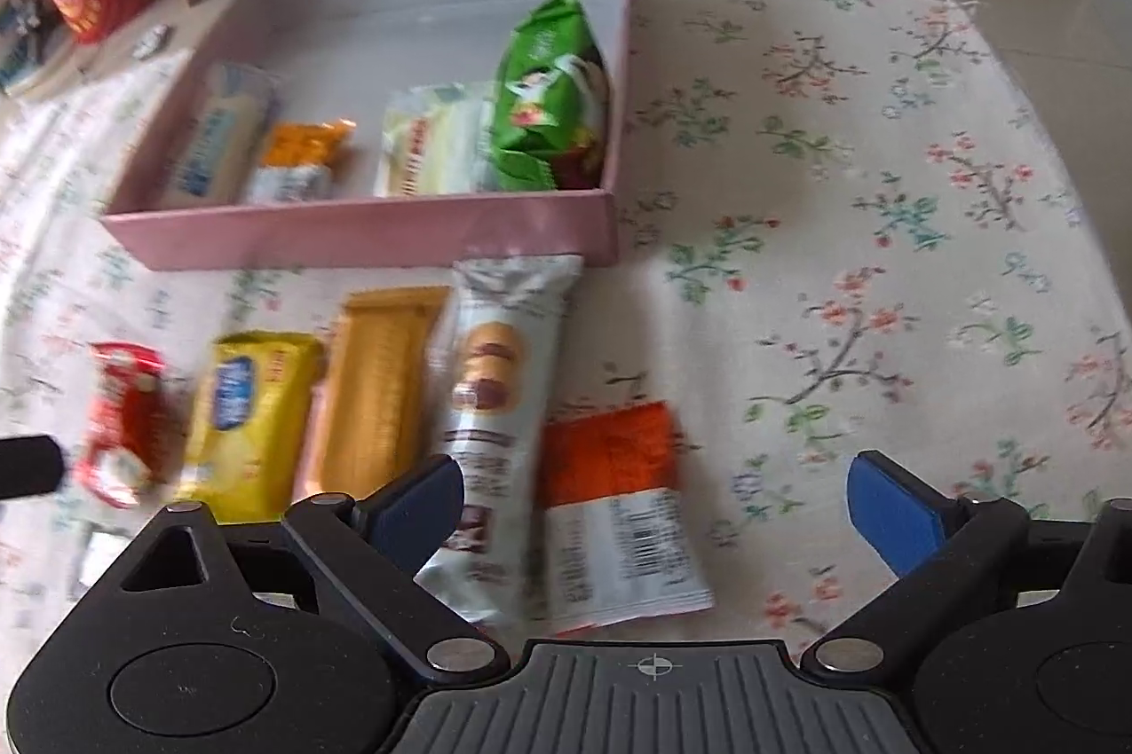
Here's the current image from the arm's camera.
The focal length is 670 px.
If I tell a helper to swap the red pack at x=124, y=427 with the long biscuit pack at x=502, y=391, in which direction would they carry the red pack at x=124, y=427 across the image, right or left?
Answer:
Right
To check whether a tray fits between them, you run a ruler from the orange-and-white pack at x=617, y=515 toward the gold bar at x=382, y=391. Which way in the picture does it point, right or left?
Answer:
Left
Suppose a pointer is wrongly resting on the red pack at x=124, y=427 instead of the gold bar at x=382, y=391. To fix it, should it slide left or right in the picture?
Answer:
Right
